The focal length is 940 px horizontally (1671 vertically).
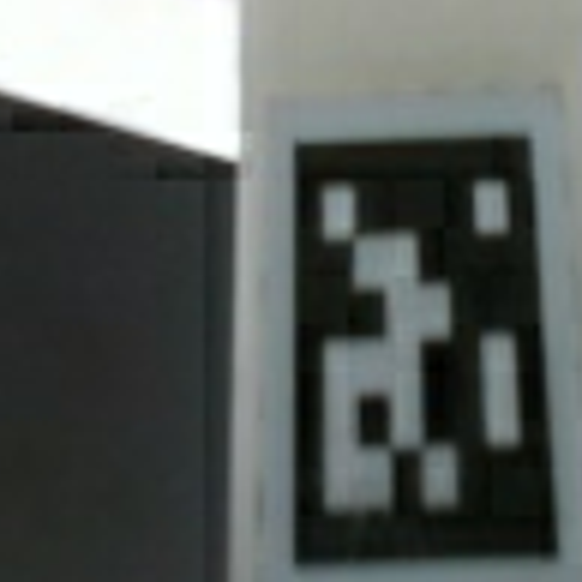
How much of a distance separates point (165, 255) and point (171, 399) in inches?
1.42

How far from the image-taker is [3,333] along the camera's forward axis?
22.4 centimetres

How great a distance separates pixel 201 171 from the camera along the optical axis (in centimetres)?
19.2

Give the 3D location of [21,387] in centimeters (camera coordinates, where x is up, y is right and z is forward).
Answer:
(-1.3, -6.5, 23.6)

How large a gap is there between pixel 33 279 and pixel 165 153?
42 mm

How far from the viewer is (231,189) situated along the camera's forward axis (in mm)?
195

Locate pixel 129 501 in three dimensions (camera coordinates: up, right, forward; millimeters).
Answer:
(-32, -44, 264)

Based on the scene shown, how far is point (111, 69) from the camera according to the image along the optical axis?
0.421 feet

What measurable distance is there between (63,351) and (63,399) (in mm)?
14

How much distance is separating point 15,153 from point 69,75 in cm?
6.7

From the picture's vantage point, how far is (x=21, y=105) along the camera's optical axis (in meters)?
0.184

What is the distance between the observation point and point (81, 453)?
0.251 m

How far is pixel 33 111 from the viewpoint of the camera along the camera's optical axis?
0.608ft

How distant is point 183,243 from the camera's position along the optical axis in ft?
0.669

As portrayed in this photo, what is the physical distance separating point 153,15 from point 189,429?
0.127 metres

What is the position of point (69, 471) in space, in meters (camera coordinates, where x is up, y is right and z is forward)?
(-0.027, -0.058, 0.256)

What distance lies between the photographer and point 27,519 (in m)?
0.271
